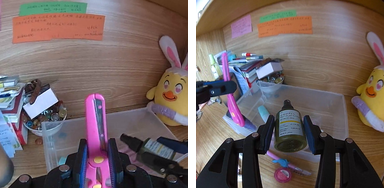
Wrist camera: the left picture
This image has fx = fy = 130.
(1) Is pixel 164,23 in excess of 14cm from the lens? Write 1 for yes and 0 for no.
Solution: 1
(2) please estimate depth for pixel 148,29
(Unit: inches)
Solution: 13in
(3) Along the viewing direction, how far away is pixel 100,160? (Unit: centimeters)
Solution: 11cm
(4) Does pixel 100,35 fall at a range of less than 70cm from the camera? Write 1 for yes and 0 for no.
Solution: 1
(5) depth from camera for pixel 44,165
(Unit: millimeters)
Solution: 233mm
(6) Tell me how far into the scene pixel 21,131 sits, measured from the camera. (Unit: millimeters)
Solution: 241mm
